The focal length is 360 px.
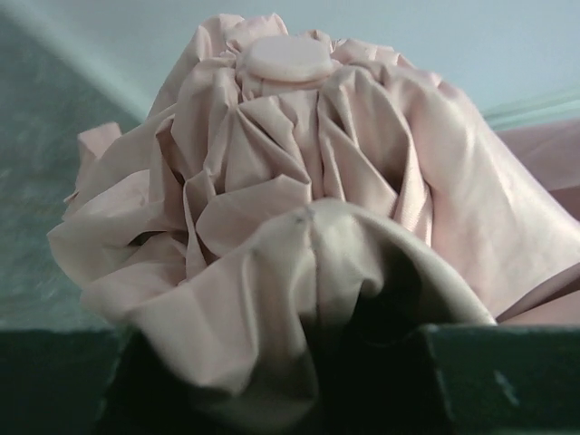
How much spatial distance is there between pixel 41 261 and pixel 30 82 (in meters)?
0.181

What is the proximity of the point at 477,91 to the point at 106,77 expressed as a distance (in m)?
0.549

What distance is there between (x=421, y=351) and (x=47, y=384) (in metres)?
0.035

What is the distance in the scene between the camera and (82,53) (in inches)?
16.59

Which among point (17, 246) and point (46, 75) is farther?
point (46, 75)

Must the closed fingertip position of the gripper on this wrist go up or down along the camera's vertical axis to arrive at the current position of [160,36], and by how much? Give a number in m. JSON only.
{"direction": "up", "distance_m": 0.235}

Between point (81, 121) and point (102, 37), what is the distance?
104 millimetres

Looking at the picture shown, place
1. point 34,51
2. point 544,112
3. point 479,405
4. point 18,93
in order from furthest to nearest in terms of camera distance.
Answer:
point 544,112, point 34,51, point 18,93, point 479,405

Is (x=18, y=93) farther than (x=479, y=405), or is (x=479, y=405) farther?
(x=18, y=93)

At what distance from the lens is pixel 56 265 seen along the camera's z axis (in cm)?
34.4

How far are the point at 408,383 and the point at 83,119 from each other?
468 millimetres

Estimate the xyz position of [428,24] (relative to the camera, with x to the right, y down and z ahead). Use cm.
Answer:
(17.4, -24.2, 43.7)

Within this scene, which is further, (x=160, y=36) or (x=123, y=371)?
(x=160, y=36)

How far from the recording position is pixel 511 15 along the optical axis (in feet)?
1.447

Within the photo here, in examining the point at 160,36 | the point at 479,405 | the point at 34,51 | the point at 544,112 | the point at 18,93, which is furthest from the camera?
the point at 544,112

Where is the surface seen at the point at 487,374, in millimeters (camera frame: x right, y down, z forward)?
(18, 14, 32)

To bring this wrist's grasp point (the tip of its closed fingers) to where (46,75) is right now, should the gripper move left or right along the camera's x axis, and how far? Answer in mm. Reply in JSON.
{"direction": "left", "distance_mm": 256}

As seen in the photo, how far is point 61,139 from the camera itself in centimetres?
37.6

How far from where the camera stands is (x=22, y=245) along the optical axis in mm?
316

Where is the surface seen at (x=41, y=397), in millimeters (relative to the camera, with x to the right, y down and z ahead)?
(-21, 15, 30)

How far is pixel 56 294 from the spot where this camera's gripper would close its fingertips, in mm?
296

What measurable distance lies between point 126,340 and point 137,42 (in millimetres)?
479

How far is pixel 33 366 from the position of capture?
0.105 feet

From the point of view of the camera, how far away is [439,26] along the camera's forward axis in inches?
17.47

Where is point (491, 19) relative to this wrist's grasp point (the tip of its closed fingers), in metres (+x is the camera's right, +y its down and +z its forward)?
(0.259, -0.270, 0.295)

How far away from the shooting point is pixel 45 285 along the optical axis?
1.081 feet

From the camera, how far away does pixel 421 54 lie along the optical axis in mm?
480
